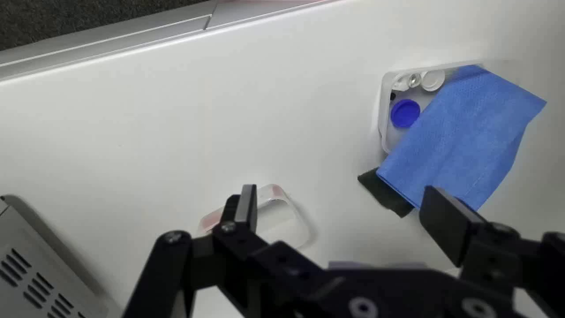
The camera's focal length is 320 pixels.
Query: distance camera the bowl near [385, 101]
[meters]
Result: Approximately 0.420 m.
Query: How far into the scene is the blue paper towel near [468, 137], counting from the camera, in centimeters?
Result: 40.6 cm from the camera.
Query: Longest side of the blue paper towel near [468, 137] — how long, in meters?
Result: Probably 0.192 m.
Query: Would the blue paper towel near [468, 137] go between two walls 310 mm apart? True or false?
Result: true
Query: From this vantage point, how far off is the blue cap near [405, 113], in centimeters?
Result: I'd estimate 43.3 cm.
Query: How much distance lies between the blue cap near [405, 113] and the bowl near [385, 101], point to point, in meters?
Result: My estimate is 0.036 m.
